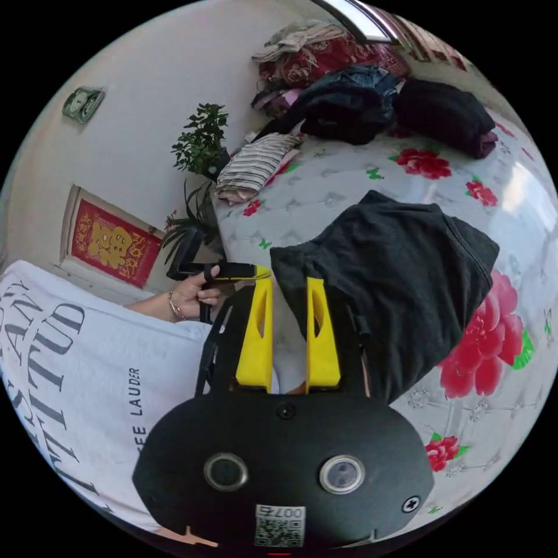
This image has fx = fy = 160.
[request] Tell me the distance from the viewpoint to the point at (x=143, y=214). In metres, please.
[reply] The camera is separated from the point at (x=143, y=214) by 1.23 meters.
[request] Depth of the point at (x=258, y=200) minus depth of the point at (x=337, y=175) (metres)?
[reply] The camera's distance to the point at (x=258, y=200) is greater than its distance to the point at (x=337, y=175) by 0.22 meters.
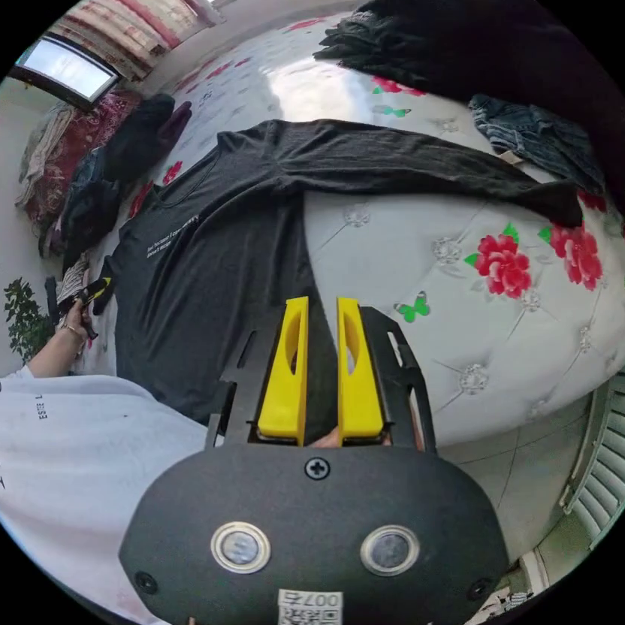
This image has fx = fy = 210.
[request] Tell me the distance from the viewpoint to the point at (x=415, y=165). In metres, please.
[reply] The camera is separated from the point at (x=415, y=165) by 0.30 meters.
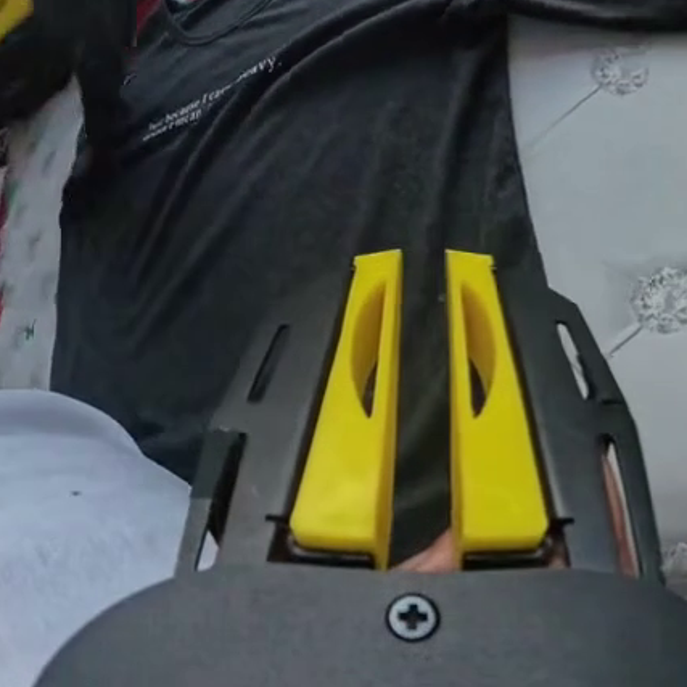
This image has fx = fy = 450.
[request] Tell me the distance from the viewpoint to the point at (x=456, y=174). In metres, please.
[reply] The camera is separated from the point at (x=456, y=174) by 0.34 meters.
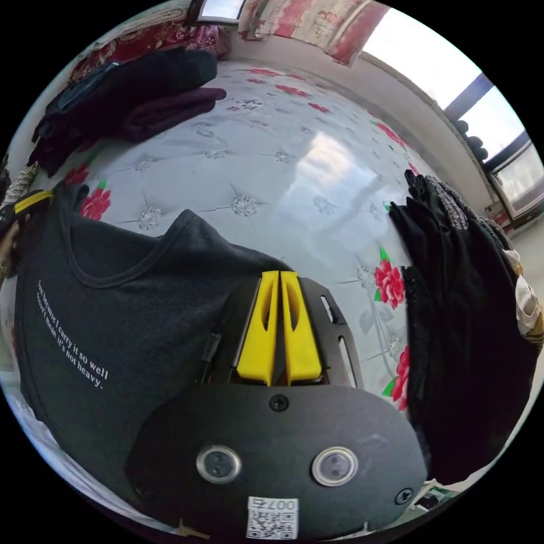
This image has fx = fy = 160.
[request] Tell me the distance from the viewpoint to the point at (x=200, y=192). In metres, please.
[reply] The camera is separated from the point at (x=200, y=192) by 0.22 meters.
